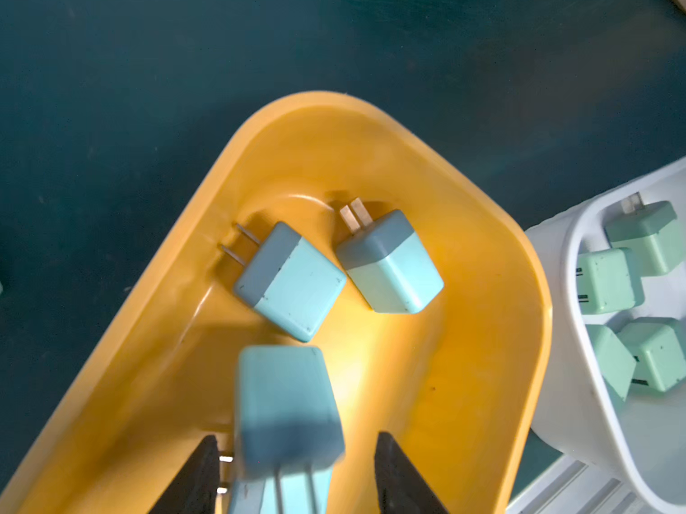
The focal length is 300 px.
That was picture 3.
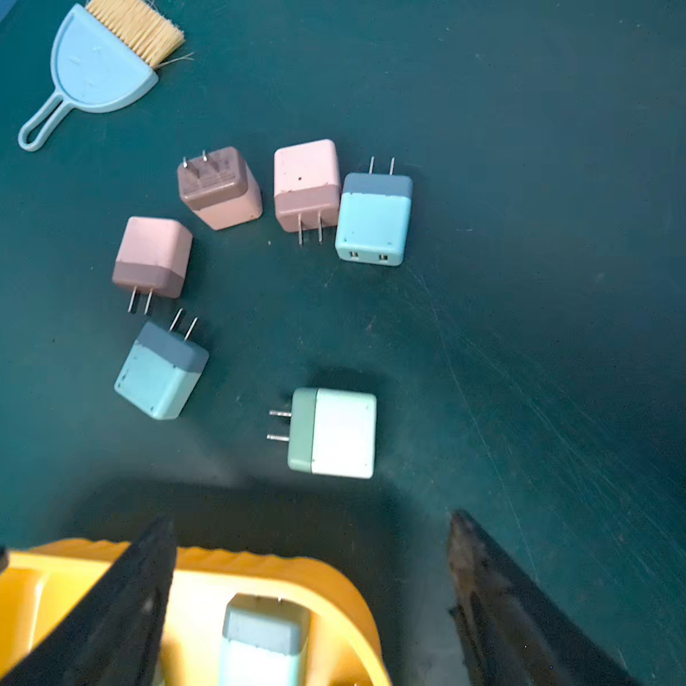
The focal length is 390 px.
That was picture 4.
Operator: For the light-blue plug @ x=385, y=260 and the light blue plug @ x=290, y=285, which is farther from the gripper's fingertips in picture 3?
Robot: the light-blue plug
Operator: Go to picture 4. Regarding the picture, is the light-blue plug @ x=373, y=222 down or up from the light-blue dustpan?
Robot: down
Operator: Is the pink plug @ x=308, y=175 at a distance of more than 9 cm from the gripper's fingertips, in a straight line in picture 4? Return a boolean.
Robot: true
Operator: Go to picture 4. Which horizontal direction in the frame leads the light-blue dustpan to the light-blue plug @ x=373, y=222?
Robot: right
